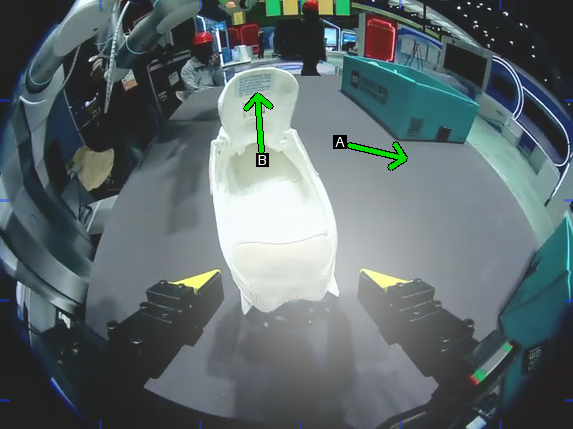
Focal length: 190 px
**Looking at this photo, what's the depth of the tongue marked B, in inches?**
Maybe 5.7 inches.

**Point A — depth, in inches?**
Approximately 12.2 inches.

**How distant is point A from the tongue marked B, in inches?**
Around 11.7 inches.

